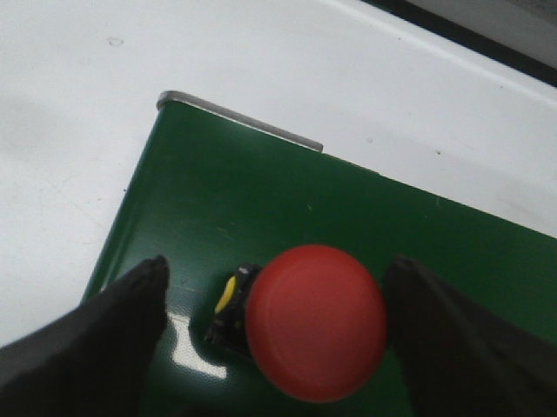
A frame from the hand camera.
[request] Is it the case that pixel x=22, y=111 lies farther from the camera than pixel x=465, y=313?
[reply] Yes
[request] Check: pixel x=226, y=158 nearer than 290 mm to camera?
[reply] Yes
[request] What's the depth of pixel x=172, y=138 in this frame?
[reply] 191 mm
